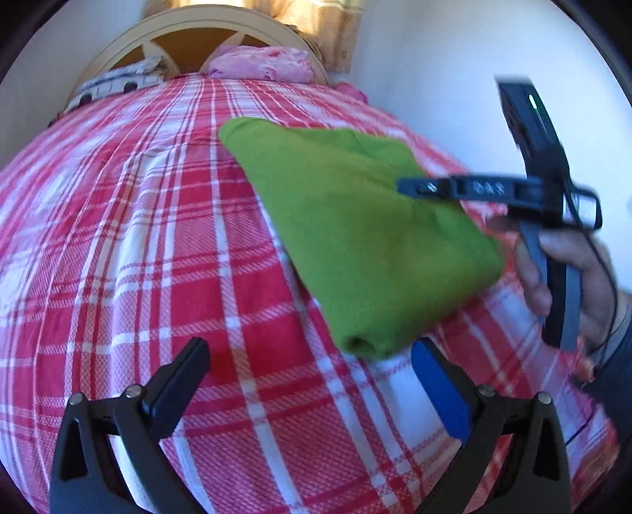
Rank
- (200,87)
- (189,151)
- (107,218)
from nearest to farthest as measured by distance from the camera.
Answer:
(107,218) < (189,151) < (200,87)

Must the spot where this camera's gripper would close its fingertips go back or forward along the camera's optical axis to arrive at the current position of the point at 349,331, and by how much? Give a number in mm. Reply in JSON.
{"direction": "back", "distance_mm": 21}

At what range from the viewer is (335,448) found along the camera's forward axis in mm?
93

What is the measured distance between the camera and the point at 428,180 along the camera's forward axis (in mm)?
164

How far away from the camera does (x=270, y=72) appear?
873 millimetres

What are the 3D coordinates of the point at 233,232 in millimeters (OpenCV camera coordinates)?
(-57, -28, 175)

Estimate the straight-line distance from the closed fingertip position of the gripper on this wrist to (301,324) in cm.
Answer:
0.7

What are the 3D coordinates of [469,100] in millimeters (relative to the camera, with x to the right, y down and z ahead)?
(1030, -1081, 988)

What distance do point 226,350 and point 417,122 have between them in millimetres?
1988

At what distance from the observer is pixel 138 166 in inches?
8.86

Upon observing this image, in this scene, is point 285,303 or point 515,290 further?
point 515,290

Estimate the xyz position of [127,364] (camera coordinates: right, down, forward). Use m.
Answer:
(-0.099, 0.051, 0.097)

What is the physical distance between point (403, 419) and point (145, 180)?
0.310 m

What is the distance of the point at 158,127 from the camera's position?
1.047ft

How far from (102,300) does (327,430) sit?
15.9cm

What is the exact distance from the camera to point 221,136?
24.8cm

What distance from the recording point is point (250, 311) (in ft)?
0.441

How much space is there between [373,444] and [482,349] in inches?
4.16

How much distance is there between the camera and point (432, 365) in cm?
8.7

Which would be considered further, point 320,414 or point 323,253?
point 323,253

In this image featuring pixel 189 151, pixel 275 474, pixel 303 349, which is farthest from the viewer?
pixel 189 151

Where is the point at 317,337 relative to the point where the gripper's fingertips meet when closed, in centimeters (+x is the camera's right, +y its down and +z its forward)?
(0.6, 0.3, 0.2)

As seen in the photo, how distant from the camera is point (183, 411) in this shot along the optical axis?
74 mm

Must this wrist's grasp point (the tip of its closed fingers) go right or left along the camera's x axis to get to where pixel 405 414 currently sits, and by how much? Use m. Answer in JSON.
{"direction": "right", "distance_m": 0.054}

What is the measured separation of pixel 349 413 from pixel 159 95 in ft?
3.171

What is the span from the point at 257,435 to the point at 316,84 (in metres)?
1.467

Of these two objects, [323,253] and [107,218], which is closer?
[323,253]
